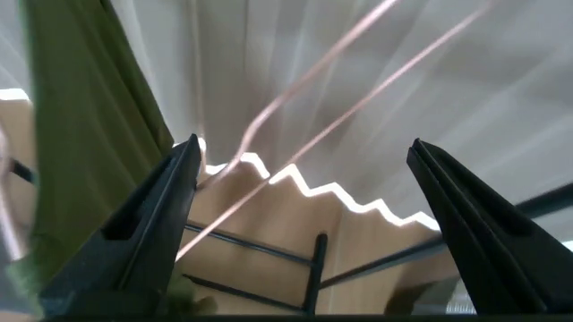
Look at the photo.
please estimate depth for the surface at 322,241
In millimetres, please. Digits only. 1019
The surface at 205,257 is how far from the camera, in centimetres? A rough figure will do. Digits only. 93
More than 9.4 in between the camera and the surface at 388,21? Yep.
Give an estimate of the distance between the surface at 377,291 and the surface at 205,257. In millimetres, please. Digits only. 594
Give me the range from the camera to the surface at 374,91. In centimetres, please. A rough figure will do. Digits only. 63
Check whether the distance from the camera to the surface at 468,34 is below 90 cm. Yep.
